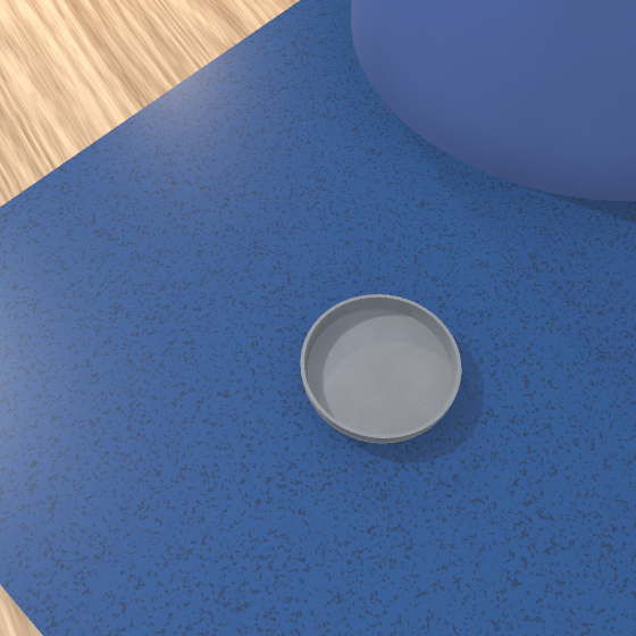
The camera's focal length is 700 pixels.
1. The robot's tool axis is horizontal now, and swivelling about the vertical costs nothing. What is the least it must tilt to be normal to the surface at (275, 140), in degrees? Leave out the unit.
90
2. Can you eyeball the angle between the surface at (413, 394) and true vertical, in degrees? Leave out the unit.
90
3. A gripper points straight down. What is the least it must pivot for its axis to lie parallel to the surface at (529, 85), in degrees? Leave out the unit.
0
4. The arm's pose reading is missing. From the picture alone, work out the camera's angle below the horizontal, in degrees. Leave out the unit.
60
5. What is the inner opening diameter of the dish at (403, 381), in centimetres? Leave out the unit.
6
